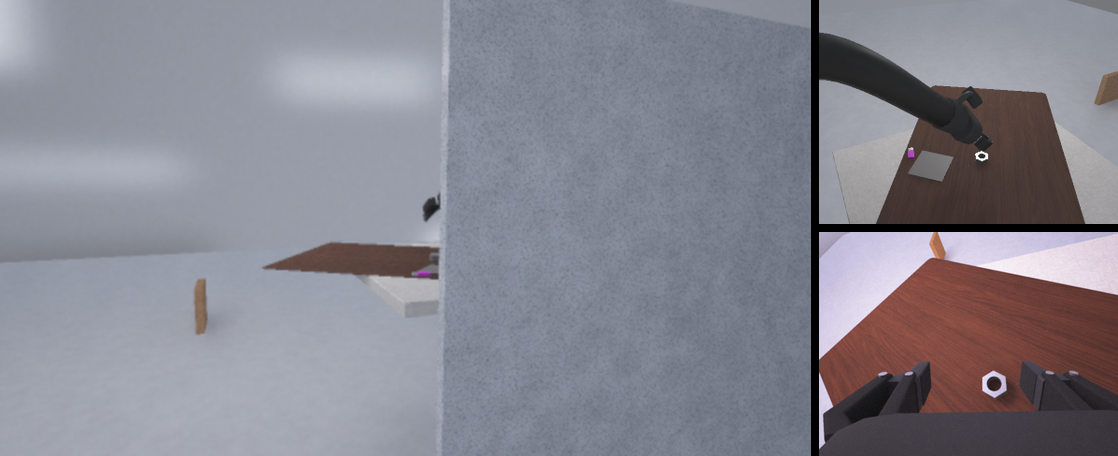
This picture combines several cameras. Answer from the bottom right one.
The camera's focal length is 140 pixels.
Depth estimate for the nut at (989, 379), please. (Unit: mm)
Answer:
~203 millimeters
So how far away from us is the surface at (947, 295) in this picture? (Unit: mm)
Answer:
~343 millimeters
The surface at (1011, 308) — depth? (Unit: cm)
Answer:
~26.8 centimeters
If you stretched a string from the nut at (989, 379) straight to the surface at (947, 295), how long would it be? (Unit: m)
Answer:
~0.238 meters
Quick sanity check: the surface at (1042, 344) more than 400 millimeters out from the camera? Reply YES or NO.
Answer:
NO
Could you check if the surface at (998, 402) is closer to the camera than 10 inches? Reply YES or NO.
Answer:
YES
